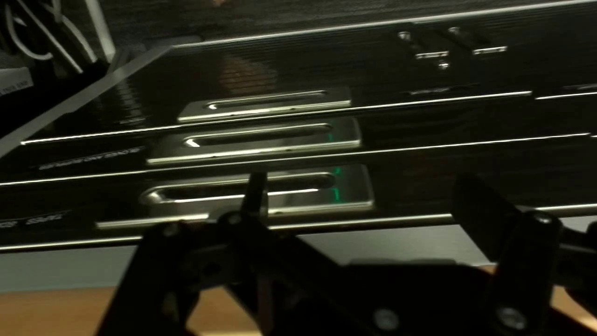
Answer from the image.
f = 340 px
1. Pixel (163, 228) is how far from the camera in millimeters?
103 millimetres
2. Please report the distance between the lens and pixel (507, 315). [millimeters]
68 millimetres
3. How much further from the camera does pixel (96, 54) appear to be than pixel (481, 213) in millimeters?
833 millimetres
